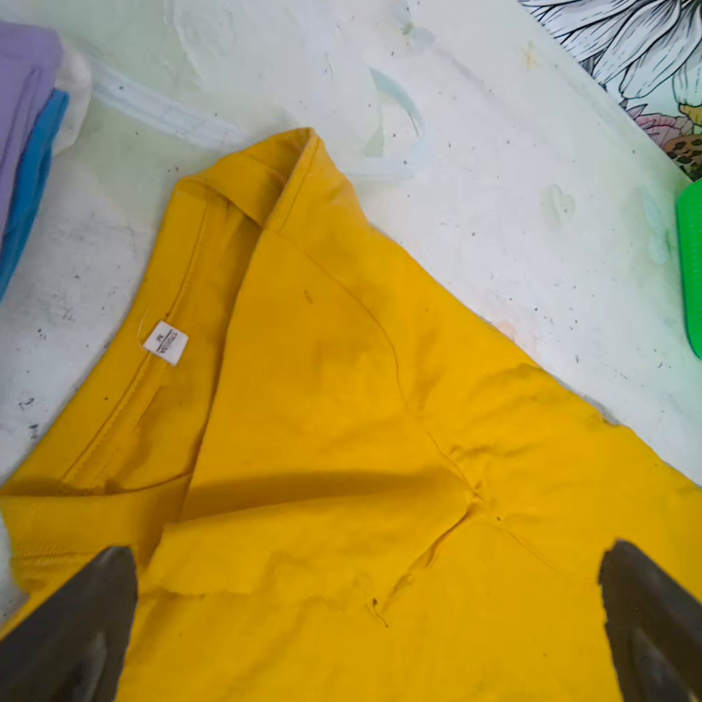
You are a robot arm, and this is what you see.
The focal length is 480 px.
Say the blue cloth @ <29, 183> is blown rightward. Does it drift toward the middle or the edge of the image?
the middle

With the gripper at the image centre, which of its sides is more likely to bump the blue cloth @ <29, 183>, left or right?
left

